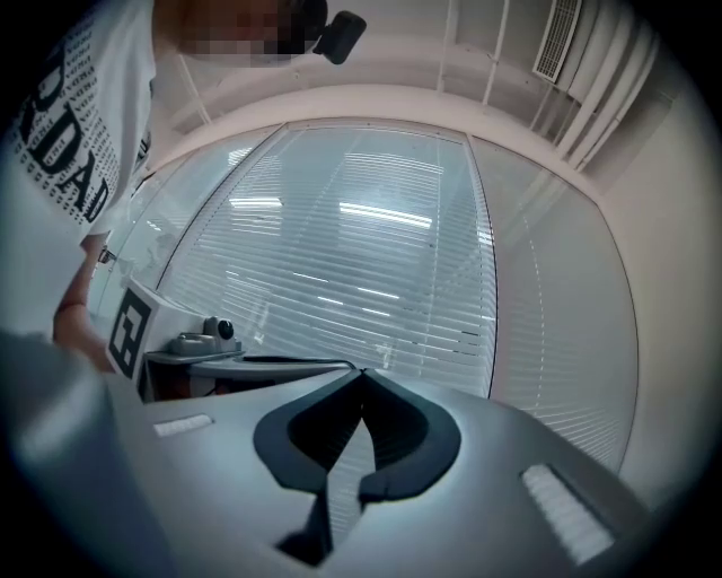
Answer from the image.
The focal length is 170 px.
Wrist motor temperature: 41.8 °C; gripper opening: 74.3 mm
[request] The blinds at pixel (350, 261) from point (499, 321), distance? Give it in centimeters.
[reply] Roughly 36.8 cm.
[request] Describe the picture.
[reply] A fisheye view shows dark gripper jaws in front of glass panels with blinds, with a person in a white printed T-shirt on the left beside a device bearing a black-and-white square marker.
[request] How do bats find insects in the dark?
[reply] Many bats use echolocation, making high-pitched calls and listening for the echoes.
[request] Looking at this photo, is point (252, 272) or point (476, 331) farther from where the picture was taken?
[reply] I think point (252, 272).
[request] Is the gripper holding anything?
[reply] No, the gripper doesn't appear to be holding anything.
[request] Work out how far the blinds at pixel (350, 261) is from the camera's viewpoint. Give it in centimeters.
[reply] Depth: 38.2 cm.
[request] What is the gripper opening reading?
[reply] 74.3 mm
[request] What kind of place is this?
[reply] It looks like an indoor room with glass panels, blinds and exposed pipes along the ceiling.
